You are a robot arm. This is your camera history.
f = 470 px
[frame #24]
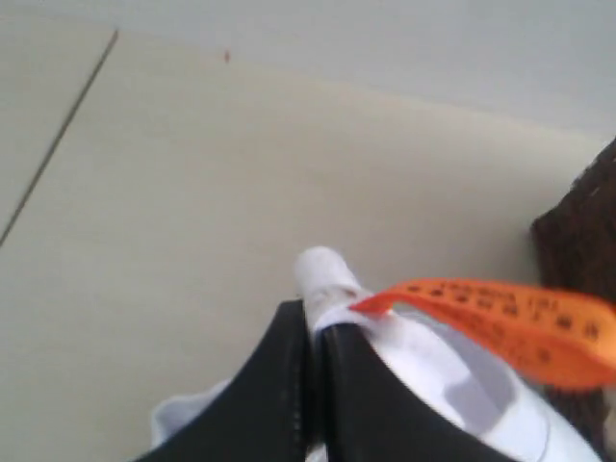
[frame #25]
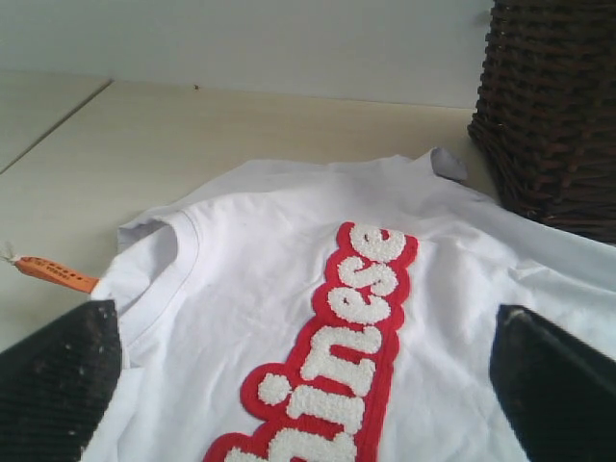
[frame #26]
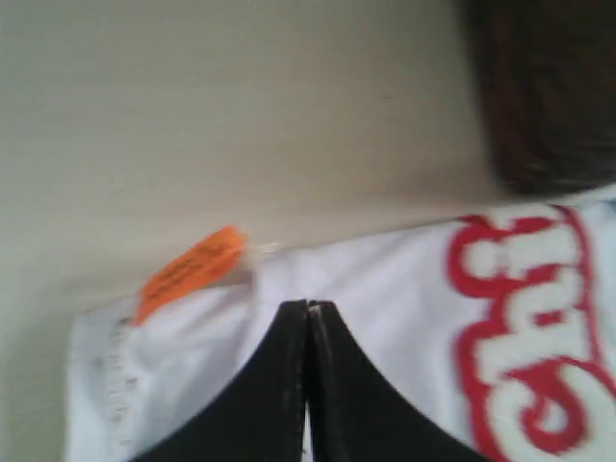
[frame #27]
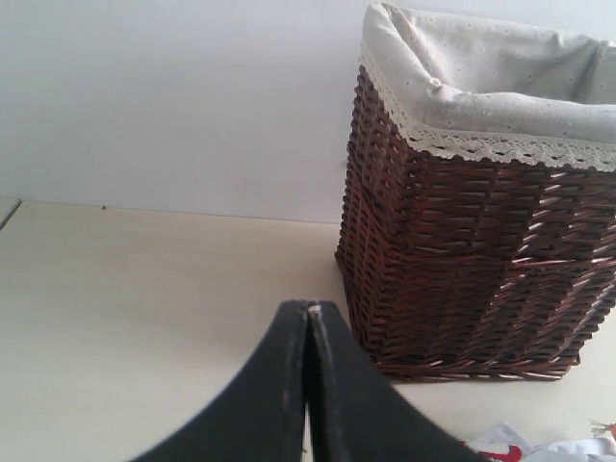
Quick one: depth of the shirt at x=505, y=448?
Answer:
approximately 518 millimetres
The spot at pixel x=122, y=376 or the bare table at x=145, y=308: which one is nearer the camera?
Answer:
the spot at pixel x=122, y=376
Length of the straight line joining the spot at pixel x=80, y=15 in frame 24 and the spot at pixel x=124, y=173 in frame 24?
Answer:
approximately 210 millimetres
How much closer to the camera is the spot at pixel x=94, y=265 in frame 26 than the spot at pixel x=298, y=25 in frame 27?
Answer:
412 millimetres
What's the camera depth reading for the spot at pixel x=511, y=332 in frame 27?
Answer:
approximately 533 millimetres
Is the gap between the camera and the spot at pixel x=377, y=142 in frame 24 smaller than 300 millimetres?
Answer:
no
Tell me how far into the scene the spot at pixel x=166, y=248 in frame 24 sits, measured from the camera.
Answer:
approximately 417 millimetres
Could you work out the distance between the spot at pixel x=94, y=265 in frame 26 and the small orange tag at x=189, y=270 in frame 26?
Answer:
approximately 45 millimetres
